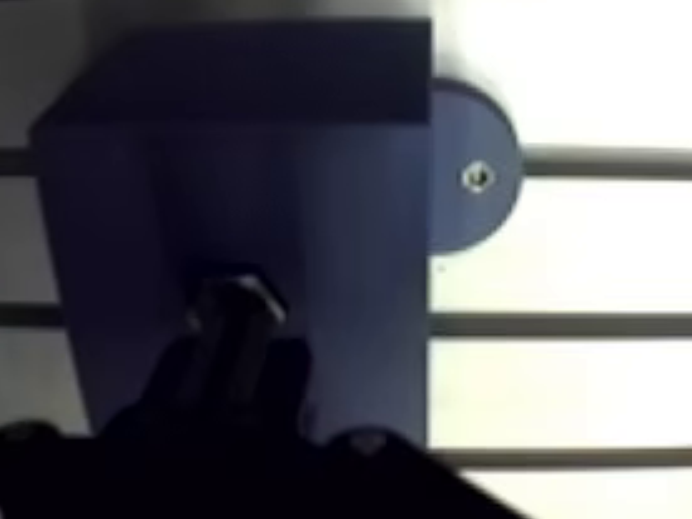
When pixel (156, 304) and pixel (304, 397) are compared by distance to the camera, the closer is pixel (304, 397).
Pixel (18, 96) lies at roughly 243 mm from the camera.
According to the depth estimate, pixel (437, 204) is 234 mm from the camera.
